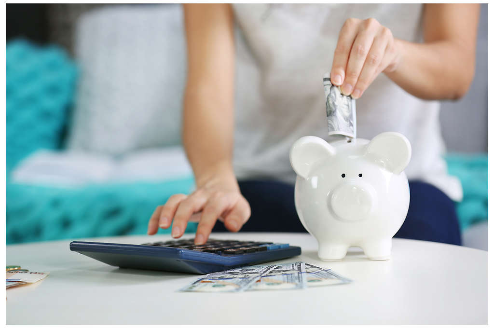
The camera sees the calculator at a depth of 23.2 inches.
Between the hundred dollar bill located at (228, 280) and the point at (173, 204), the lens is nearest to the hundred dollar bill located at (228, 280).
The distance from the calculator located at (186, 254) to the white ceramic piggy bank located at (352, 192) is 5.9 inches.
